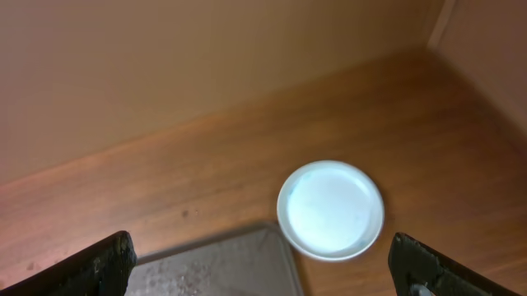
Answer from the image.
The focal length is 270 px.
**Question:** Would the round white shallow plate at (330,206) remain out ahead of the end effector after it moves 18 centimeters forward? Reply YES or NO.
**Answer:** YES

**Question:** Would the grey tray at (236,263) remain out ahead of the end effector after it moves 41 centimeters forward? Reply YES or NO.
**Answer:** NO

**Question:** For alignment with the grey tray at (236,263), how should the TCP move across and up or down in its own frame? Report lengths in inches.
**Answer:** 1.8 to the left, 12.7 down

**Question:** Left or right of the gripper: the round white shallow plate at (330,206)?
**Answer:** right

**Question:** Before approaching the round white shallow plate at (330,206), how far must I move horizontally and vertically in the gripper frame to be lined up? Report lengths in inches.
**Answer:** 5.1 to the right, 9.5 down

